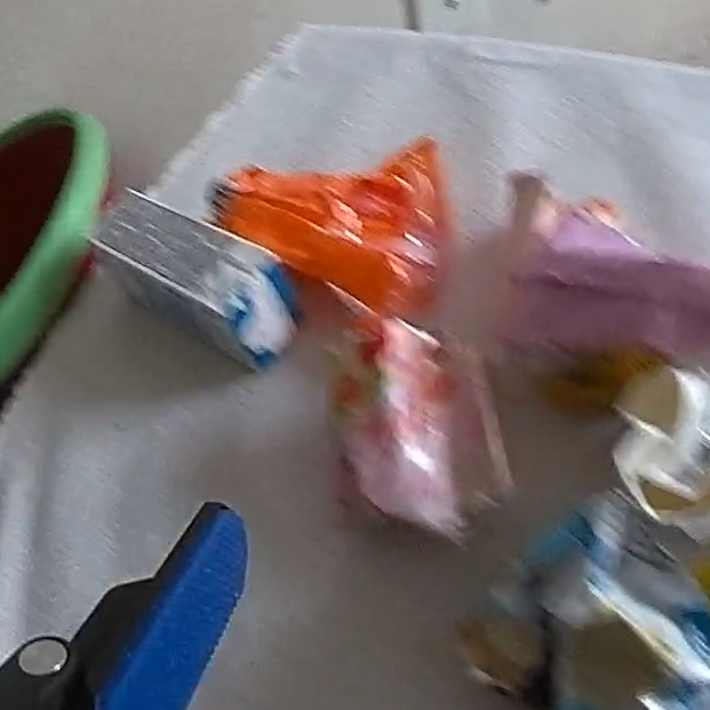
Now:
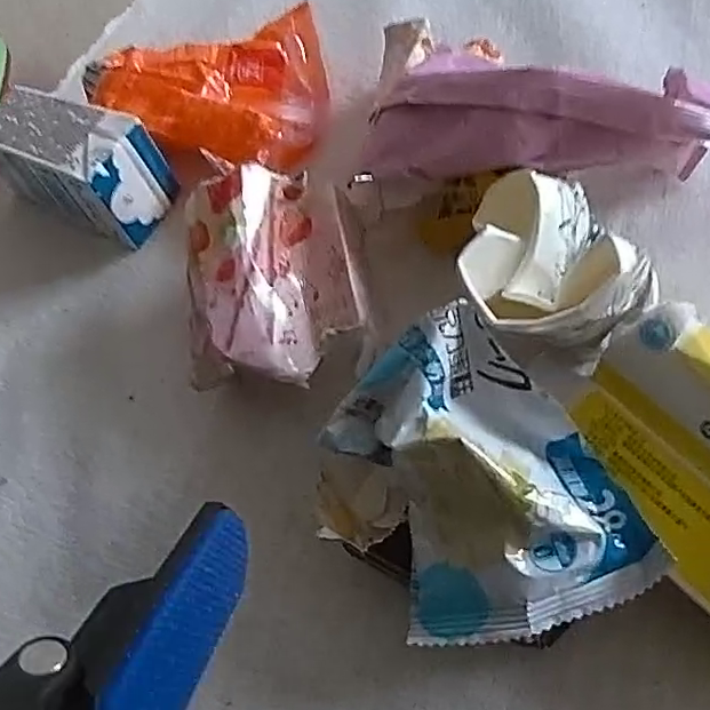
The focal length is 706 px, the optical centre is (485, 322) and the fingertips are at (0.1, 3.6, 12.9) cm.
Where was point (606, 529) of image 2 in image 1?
out of view
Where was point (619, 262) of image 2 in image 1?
out of view
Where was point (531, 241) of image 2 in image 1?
[675, 438]
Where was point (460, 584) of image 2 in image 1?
out of view
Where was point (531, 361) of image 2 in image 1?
[669, 540]
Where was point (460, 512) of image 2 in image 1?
[604, 664]
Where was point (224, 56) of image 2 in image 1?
[351, 189]
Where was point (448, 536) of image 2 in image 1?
[592, 684]
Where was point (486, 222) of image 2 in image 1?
[636, 417]
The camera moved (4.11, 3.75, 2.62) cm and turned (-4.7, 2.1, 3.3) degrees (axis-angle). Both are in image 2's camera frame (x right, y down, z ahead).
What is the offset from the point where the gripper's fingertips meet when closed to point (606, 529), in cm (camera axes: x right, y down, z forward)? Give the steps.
In image 1: out of view, so can't triangulate
Depth by eye ~ 17.7 cm
Right of the camera ~ 3.2 cm
Down from the camera ~ 5.4 cm
Offset = (right, down, depth) - fingertips = (3.2, 5.4, 17.7) - (0.1, 3.6, 12.9) = (3.1, 1.8, 4.8) cm
If I closed now, would that point be between the fingertips? no
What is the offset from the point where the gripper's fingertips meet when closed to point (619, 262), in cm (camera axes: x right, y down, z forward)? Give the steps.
In image 1: out of view, so can't triangulate
Depth by eye ~ 17.1 cm
Right of the camera = (x - centre x) * depth / focal length = (619 - 485) * 17.1 / 706 = 3.2 cm
Down from the camera = (y - centre y) * depth / focal length = (262 - 322) * 17.1 / 706 = -1.5 cm
Offset = (right, down, depth) - fingertips = (3.2, -1.5, 17.1) - (0.1, 3.6, 12.9) = (3.1, -5.1, 4.2) cm
If I closed now, would that point be between the fingertips? no
